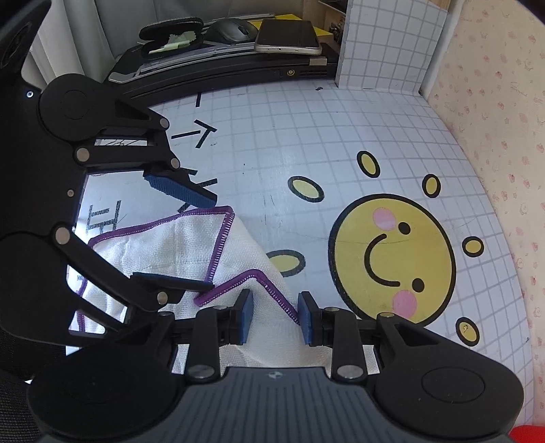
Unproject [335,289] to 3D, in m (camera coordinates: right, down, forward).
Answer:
(0.043, 0.037, 0.176)

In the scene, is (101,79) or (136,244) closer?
(136,244)

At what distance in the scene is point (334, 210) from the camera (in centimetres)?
20.2

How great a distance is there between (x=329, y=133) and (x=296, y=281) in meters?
0.156

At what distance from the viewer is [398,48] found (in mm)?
222

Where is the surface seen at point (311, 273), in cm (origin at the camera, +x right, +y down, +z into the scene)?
(2.7, 2.6, 18.1)

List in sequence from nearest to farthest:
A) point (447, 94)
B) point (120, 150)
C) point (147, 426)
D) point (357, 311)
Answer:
point (147, 426), point (120, 150), point (357, 311), point (447, 94)

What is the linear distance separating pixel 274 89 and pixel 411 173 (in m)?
0.187

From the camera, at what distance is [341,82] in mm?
273

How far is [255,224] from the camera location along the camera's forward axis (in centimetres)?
19.7

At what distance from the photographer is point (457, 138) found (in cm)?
24.5

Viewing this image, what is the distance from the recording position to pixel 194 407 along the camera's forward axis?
1.55 inches

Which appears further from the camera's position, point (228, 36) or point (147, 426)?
point (228, 36)

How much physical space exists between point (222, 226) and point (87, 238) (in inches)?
5.44

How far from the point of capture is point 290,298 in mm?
158

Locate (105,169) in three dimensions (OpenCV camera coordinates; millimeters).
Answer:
(-87, -34, 105)

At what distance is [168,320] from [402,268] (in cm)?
17.1

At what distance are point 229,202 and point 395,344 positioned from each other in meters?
0.169

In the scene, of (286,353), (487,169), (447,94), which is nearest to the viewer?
(286,353)

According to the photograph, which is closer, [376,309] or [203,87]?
[376,309]

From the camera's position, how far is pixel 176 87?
25.4 centimetres

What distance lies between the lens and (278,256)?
18.6 centimetres

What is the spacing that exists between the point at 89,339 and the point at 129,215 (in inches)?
5.68
